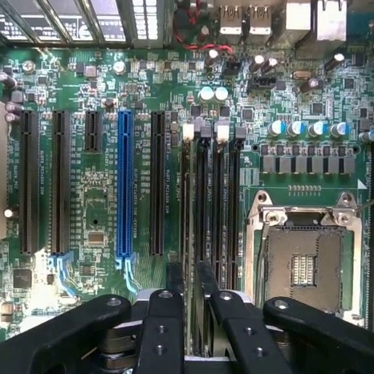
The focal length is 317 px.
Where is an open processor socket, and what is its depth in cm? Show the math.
Location: (303, 265)
Edge pixels: (246, 256), (360, 259)
Size in the image = sqrt((360 - 246)**2 + (259 - 256)**2) = 114 px
Physical size ~ 7.6 cm
Distance = focal length * physical size / size in the image = 317 * 7.6 / 114 = 21.1 cm
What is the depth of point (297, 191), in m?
0.203
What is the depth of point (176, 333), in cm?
8.5
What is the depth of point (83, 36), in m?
0.191
